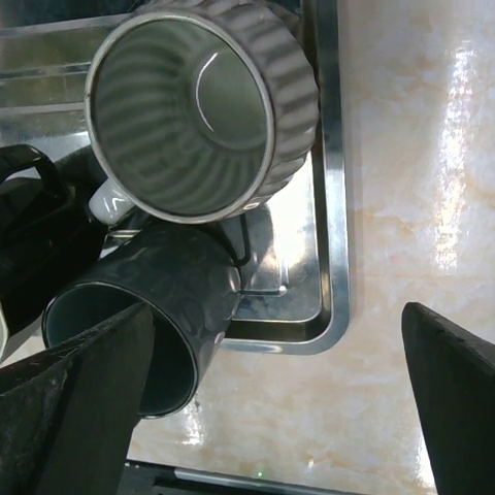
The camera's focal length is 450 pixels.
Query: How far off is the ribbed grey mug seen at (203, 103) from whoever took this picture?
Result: Around 25.3cm.
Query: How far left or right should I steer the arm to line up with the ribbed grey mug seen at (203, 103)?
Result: Left 4.4cm.
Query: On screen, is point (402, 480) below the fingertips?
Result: Yes.
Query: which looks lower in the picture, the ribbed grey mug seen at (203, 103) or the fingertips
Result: The fingertips.
